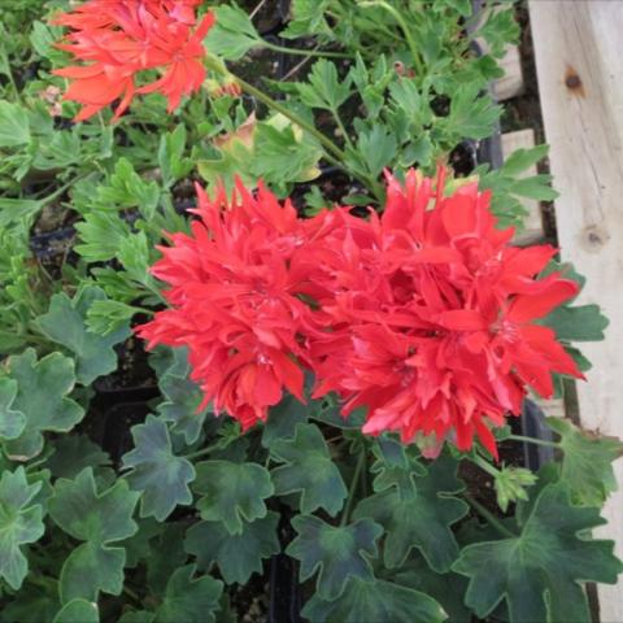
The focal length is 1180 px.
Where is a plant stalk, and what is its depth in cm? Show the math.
Location: (353, 487)
Edge pixels: (343, 525), (364, 449)
Size in pixels = sqrt((364 - 343)**2 + (525 - 449)**2) = 79 px
True size ~ 3.9 cm
Distance = focal length * true size / size in pixels = 1180 * 3.9 / 79 = 58.3 cm
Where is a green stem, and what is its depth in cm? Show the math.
Location: (300, 122)
Edge pixels: (208, 56), (383, 192)
Size in pixels = sqrt((383 - 208)**2 + (192 - 56)**2) = 222 px
True size ~ 12.0 cm
Distance = focal length * true size / size in pixels = 1180 * 12.0 / 222 = 63.8 cm
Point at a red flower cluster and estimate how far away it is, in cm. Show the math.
Location: (365, 310)
Edge pixels: (155, 271), (552, 334)
Size in pixels = sqrt((552 - 155)**2 + (334 - 271)**2) = 402 px
True size ~ 15.2 cm
Distance = focal length * true size / size in pixels = 1180 * 15.2 / 402 = 44.6 cm
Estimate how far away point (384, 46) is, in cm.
74.1
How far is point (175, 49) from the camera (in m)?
0.520
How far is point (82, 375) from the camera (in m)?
0.603
